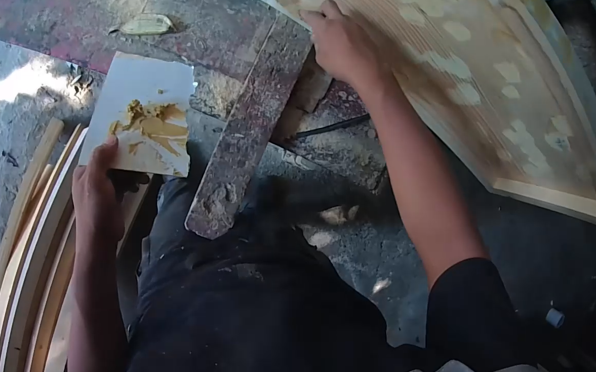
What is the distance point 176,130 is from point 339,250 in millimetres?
1334

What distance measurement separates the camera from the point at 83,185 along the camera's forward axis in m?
0.280

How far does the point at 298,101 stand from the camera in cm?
61.4

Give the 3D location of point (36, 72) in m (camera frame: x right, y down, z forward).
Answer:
(-1.088, -0.516, 0.936)

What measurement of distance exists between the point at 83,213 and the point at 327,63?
0.361 meters

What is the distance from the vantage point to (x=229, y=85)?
0.570 m

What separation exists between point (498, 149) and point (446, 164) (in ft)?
1.034

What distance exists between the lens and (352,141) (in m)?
0.660

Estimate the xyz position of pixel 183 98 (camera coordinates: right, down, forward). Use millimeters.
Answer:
(-148, -117, 384)

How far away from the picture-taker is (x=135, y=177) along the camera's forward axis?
339 millimetres

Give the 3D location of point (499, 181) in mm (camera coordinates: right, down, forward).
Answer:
(489, -19, 650)

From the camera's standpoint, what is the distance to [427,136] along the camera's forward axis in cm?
36.5

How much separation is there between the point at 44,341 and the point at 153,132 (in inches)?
37.35

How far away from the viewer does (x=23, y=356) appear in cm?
65.8

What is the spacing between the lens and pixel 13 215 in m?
0.865

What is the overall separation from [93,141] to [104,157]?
0.045m

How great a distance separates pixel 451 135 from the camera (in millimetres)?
646

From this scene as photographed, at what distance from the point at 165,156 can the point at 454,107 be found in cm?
52.8
